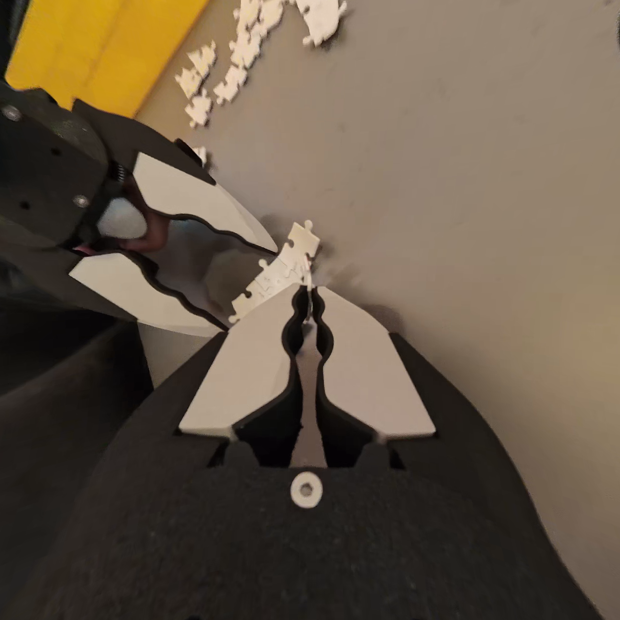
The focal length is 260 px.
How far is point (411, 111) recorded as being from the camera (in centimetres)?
14.8

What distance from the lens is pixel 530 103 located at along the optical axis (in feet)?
0.391

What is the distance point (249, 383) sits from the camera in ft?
0.245

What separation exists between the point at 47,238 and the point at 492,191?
223 mm

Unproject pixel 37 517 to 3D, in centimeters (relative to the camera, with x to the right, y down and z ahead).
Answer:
(-18.7, 14.3, 17.9)

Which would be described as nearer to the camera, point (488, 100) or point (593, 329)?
point (593, 329)

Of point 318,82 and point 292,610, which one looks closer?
point 292,610

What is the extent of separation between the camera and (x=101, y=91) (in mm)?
296

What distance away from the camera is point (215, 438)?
62 mm

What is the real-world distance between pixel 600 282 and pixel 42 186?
25.3cm

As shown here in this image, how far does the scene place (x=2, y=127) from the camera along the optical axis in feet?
0.394

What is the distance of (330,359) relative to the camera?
8.3 centimetres

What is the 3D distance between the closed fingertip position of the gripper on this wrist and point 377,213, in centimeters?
6.2

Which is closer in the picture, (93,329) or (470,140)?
(470,140)

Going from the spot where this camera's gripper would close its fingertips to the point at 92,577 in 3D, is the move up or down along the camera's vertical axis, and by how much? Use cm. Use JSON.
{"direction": "down", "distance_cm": 5.1}

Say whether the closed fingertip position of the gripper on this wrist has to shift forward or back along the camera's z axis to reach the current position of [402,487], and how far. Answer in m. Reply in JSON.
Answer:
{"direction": "back", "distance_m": 0.093}

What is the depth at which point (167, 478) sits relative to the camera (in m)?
0.054

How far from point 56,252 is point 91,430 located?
0.527ft

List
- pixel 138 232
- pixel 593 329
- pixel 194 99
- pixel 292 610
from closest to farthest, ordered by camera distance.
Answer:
pixel 292 610, pixel 593 329, pixel 138 232, pixel 194 99

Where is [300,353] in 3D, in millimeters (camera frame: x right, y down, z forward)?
(-6, 29, 173)

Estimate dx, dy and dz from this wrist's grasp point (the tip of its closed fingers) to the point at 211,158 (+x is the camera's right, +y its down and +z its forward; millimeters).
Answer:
(-91, -131, 99)

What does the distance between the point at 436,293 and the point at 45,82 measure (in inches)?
17.03

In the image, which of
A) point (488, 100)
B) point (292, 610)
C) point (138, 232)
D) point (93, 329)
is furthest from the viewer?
point (93, 329)

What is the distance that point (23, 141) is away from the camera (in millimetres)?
123

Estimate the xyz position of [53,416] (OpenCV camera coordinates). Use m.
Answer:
(-0.206, 0.086, 0.209)
